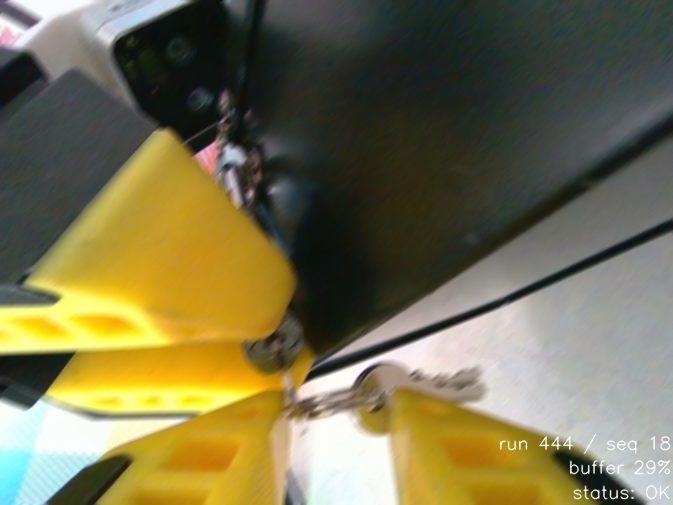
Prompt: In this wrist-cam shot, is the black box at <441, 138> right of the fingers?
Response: Yes.

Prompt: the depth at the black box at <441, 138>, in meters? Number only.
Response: 0.052

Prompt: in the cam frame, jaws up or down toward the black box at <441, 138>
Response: up

